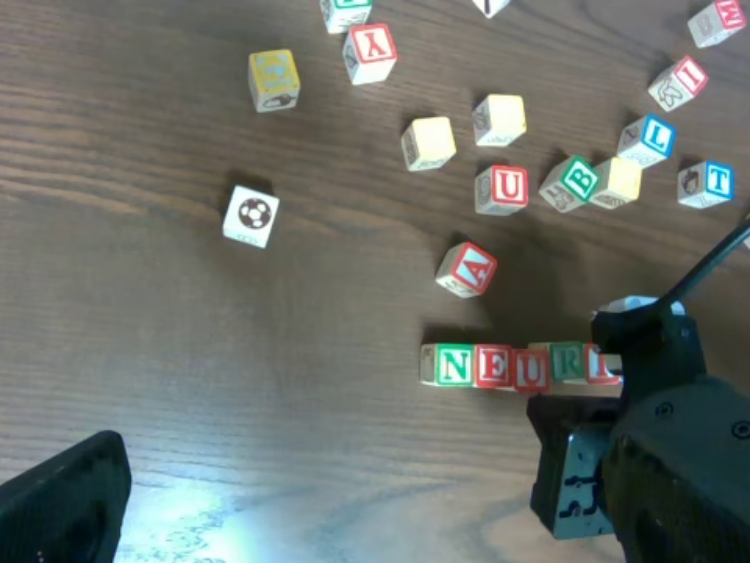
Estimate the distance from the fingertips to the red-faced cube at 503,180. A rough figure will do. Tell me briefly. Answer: About 33 centimetres from the red-faced cube at 503,180.
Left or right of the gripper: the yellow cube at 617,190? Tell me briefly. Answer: Right for the yellow cube at 617,190.
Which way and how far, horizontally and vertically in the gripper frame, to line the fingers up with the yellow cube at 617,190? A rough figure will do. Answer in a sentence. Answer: The gripper should go 21 centimetres right and 4 centimetres down.
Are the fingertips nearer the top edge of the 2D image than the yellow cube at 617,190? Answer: No.
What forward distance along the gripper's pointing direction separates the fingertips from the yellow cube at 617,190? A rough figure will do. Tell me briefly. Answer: Approx. 34 centimetres.
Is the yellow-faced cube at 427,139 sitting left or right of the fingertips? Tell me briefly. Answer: From what I can see, right.
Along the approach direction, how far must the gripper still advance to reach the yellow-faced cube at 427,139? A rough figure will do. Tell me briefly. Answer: 32 centimetres forward.
